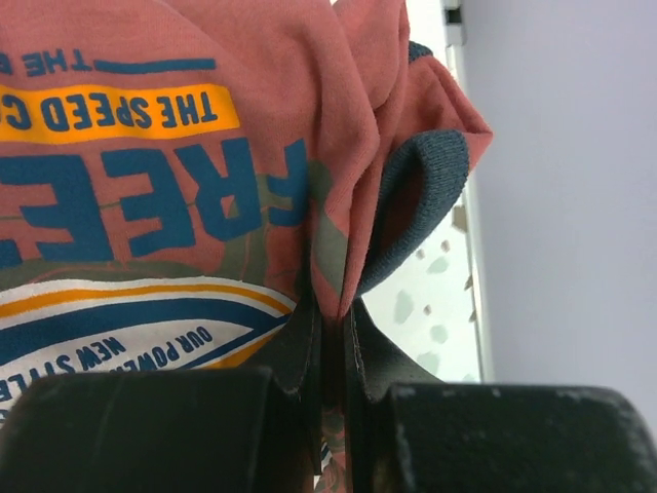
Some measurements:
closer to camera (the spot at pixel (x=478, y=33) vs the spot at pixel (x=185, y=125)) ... The spot at pixel (x=185, y=125)
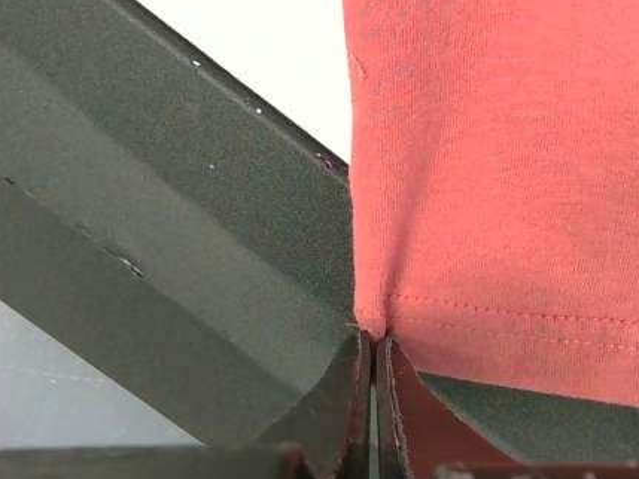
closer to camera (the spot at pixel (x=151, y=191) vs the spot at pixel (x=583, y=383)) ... The spot at pixel (x=583, y=383)
